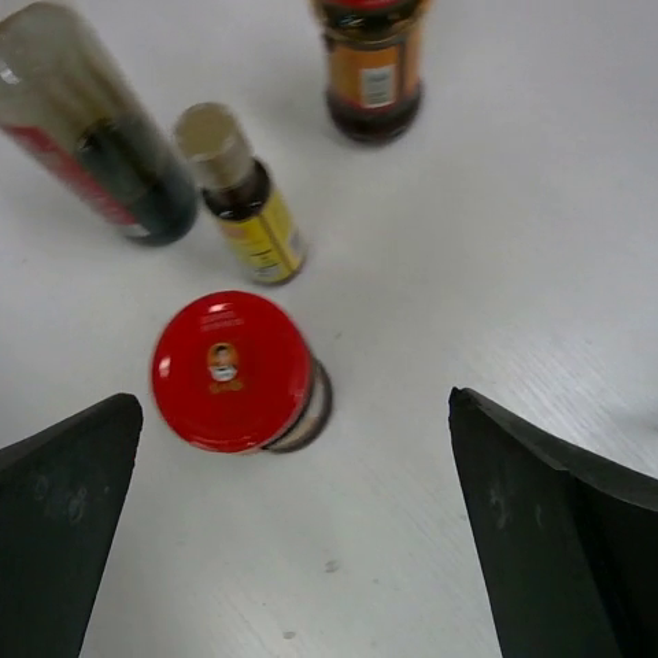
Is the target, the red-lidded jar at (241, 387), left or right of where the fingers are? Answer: left
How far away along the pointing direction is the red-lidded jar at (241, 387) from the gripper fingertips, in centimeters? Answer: 3.9 centimeters
